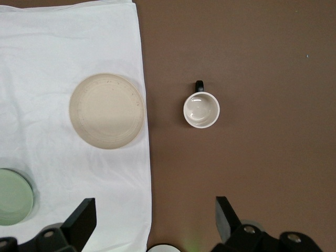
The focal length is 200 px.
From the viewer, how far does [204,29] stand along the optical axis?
579 mm

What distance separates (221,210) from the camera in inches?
5.17

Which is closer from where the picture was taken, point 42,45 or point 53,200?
point 42,45

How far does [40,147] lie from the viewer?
2.109 feet

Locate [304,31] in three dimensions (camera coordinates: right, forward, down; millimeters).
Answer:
(385, 572, -270)

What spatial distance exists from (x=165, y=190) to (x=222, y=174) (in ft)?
0.638

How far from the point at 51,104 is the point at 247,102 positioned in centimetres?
59.8

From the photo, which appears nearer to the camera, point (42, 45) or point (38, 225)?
point (42, 45)

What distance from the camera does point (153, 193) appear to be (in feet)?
2.196

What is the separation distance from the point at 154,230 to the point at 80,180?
30.2 cm

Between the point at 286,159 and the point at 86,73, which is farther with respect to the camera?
the point at 286,159

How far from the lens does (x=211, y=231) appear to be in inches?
27.13

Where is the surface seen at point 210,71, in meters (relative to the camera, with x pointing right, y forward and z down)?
(0.123, 0.599, -0.164)

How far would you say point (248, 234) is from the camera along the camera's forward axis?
3.93 inches

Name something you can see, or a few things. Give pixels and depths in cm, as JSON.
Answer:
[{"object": "mug", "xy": [201, 110], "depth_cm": 61.6}]

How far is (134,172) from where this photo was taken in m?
0.651

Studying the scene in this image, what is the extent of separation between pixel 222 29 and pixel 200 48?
8.0cm

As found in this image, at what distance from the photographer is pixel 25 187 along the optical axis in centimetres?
65.9
